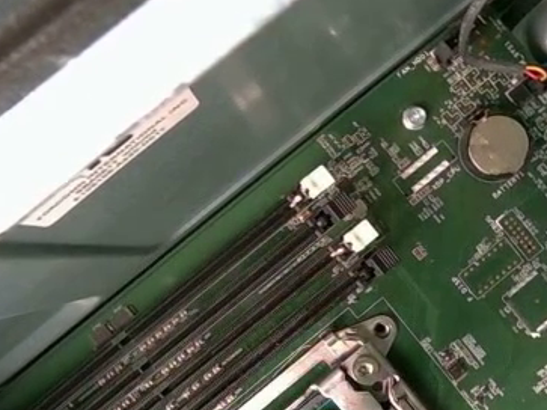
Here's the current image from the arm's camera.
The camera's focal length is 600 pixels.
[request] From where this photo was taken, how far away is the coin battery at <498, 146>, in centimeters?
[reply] 19 cm
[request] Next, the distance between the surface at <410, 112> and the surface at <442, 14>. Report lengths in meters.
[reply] 0.03 m
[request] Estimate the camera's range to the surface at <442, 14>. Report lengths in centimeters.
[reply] 18 cm
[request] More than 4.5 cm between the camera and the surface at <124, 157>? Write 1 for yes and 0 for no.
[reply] 1
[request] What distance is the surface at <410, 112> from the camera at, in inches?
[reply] 8 in
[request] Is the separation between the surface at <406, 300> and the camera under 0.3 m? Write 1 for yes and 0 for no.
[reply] 1
